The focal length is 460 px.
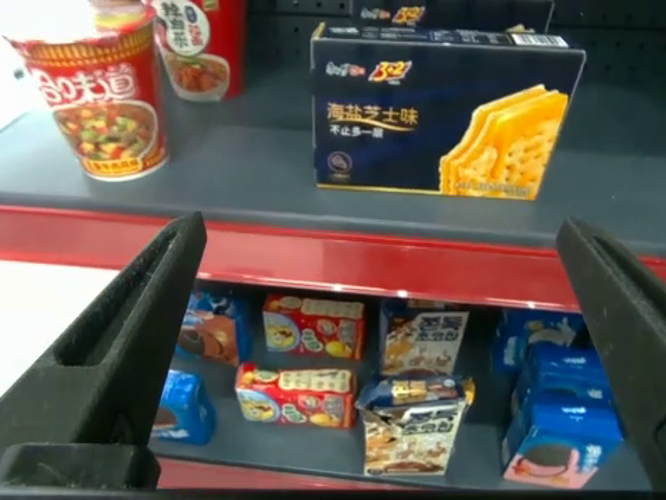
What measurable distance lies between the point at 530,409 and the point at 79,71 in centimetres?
52.2

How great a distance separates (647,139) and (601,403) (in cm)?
29.2

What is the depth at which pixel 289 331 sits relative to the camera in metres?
0.668

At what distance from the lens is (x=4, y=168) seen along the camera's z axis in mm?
345

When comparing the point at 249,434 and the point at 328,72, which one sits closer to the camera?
the point at 328,72

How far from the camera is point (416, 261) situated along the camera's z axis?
11.14 inches

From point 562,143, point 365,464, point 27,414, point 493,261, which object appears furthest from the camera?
point 365,464

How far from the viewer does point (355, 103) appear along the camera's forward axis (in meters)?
0.286

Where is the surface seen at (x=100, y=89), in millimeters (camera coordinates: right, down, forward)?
(-146, -101, 288)

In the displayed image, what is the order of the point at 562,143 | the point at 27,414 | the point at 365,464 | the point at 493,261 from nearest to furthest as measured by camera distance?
the point at 27,414 → the point at 493,261 → the point at 562,143 → the point at 365,464

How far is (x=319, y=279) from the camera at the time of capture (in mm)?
298

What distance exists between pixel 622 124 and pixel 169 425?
59.5cm

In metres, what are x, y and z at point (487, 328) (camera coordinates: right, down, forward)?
(0.245, 0.124, 0.709)

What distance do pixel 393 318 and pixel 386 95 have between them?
1.153 ft

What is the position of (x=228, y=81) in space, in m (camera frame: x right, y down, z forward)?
(-0.099, -0.160, 0.433)

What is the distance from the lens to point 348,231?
0.291 meters

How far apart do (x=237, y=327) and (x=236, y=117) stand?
1.080 ft

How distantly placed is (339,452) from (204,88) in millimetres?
458

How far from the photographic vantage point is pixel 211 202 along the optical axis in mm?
312

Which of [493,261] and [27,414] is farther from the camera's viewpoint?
[493,261]

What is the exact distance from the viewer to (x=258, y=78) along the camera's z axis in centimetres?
47.4

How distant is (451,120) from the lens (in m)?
0.281

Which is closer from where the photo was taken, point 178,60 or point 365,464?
point 178,60
